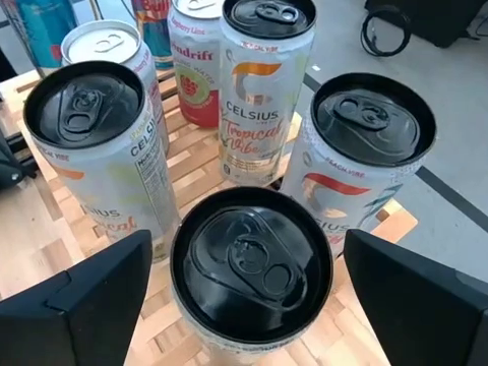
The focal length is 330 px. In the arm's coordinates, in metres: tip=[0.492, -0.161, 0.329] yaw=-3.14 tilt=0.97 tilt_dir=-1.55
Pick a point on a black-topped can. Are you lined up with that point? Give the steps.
Black-topped can: at (249, 258)
Spot straight below the gripper: (251, 240)
Offset right in the picture: about -0.001 m
Offset up in the picture: about -0.006 m
Picture right, in the arm's axes = (cos(yaw), sin(yaw)) = (cos(-3.14), sin(-3.14)) = (-1.000, -0.002)
Picture up, in the arm's axes = (-sin(yaw), cos(yaw)) = (0.002, -1.000)
Move = offset right * picture right + offset up * picture up = -0.001 * (-1.000, -0.002) + (-0.006) * (0.002, -1.000) = (0.001, 0.006) m
Goal = tip + move = (0.492, -0.161) + (0.001, 0.006) = (0.493, -0.155) m
Length of the move = sqrt(0.001^2 + 0.006^2) = 0.006 m
Lined up (within 0.02 m)? 0.006 < 0.02, so yes
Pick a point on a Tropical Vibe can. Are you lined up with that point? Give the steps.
Tropical Vibe can: at (265, 85)
Spot straight below the gripper: (251, 240)
Offset right in the picture: about 0.016 m
Offset up in the picture: about 0.115 m
Picture right, in the arm's axes = (cos(yaw), sin(yaw)) = (cos(-3.14), sin(-3.14)) = (-1.000, -0.002)
Picture up, in the arm's axes = (-sin(yaw), cos(yaw)) = (0.002, -1.000)
Move = offset right * picture right + offset up * picture up = 0.016 * (-1.000, -0.002) + 0.115 * (0.002, -1.000) = (-0.016, -0.115) m
Goal = tip + move = (0.492, -0.161) + (-0.016, -0.115) = (0.476, -0.276) m
Length of the move = sqrt((-0.016)^2 + (-0.115)^2) = 0.116 m
Lined up (within 0.02 m)? 0.116 >= 0.02, so no
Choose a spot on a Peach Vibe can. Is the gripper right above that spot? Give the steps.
Peach Vibe can: at (361, 163)
Spot straight below the gripper: (251, 240)
Offset right in the picture: about 0.048 m
Offset up in the picture: about 0.037 m
Picture right, in the arm's axes = (cos(yaw), sin(yaw)) = (cos(-3.14), sin(-3.14)) = (-1.000, -0.002)
Picture up, in the arm's axes = (-sin(yaw), cos(yaw)) = (0.002, -1.000)
Move = offset right * picture right + offset up * picture up = 0.048 * (-1.000, -0.002) + 0.037 * (0.002, -1.000) = (-0.048, -0.037) m
Goal = tip + move = (0.492, -0.161) + (-0.048, -0.037) = (0.444, -0.198) m
Length of the move = sqrt((-0.048)^2 + (-0.037)^2) = 0.061 m
Lined up (within 0.02 m)? 0.061 >= 0.02, so no
